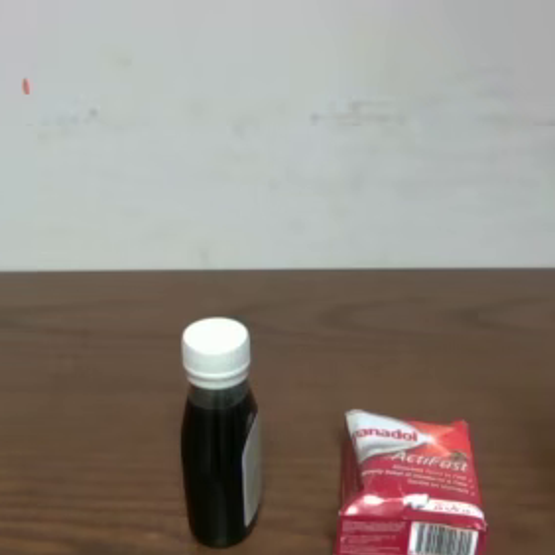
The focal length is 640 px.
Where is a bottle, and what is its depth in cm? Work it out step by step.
Position in the image: (221, 461)
Edges: (182, 431), (258, 431)
Size in pixels = 258 - 182 = 76 px
Actual size ≈ 3.6 cm
Distance from the camera = focal length · actual size / size in pixels = 640 · 3.6 / 76 = 30.3 cm
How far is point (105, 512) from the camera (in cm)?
34.4
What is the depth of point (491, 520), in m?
0.339
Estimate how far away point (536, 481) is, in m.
0.364
